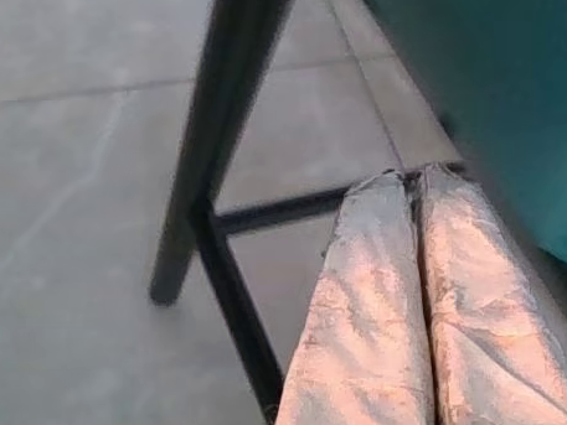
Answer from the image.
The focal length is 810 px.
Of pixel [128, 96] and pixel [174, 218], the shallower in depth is pixel [174, 218].
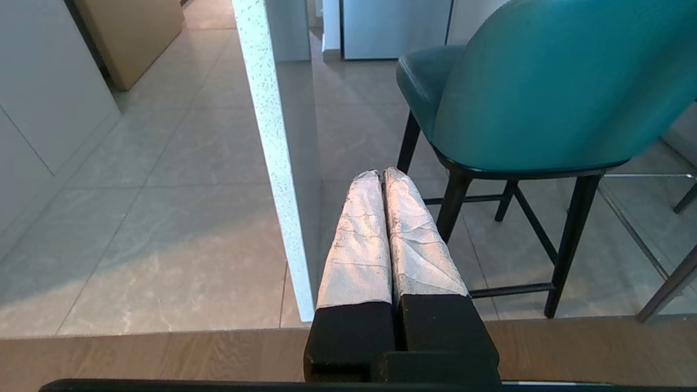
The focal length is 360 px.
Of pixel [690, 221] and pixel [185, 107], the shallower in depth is pixel [690, 221].
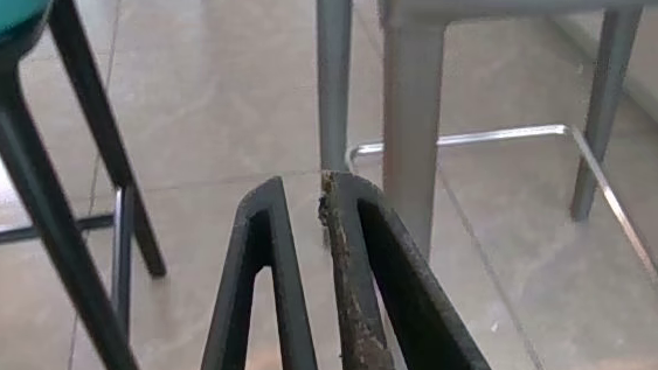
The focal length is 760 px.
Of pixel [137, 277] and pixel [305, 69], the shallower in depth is pixel [137, 277].
